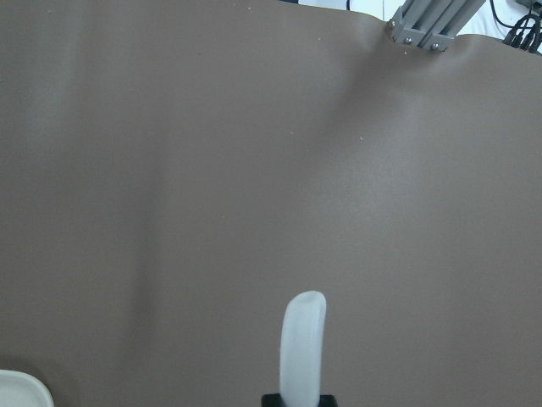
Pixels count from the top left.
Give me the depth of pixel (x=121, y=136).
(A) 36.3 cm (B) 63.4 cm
A

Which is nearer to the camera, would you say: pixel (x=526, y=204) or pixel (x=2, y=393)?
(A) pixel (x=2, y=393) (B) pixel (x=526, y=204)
A

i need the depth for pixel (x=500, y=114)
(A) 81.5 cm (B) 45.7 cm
B

